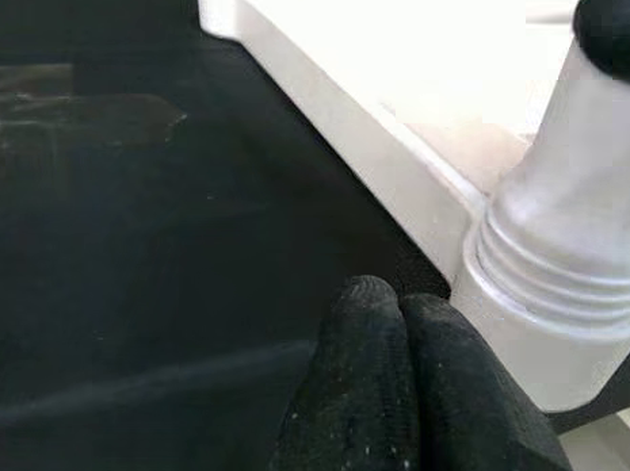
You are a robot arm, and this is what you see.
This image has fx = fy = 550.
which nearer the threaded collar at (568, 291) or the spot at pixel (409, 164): the threaded collar at (568, 291)
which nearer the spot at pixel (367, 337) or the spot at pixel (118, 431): the spot at pixel (367, 337)
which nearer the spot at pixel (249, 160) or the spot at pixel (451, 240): the spot at pixel (451, 240)
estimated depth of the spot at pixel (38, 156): 28 cm
